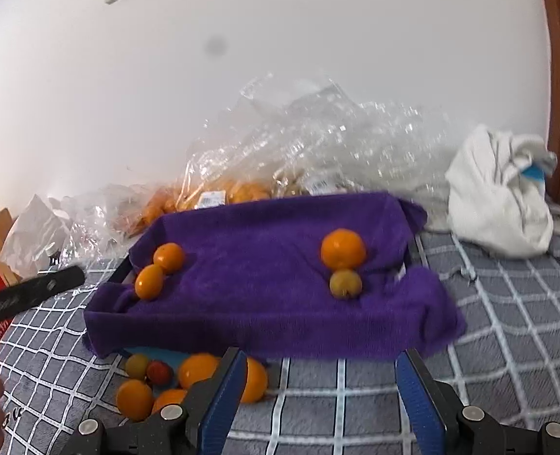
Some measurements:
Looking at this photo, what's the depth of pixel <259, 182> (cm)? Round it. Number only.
48
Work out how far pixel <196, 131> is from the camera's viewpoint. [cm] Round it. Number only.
53
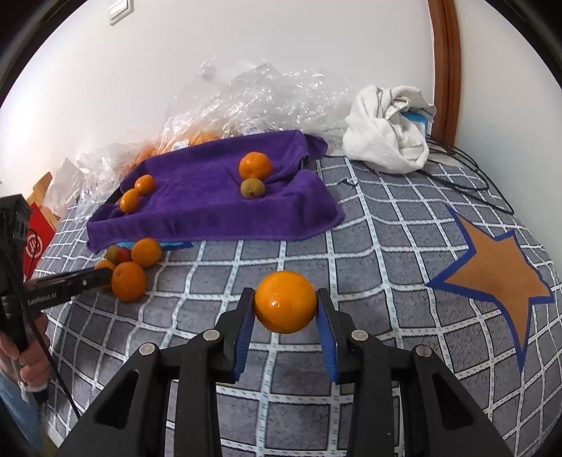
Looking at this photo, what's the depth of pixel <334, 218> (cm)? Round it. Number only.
21
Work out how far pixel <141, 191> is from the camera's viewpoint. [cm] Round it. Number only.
30
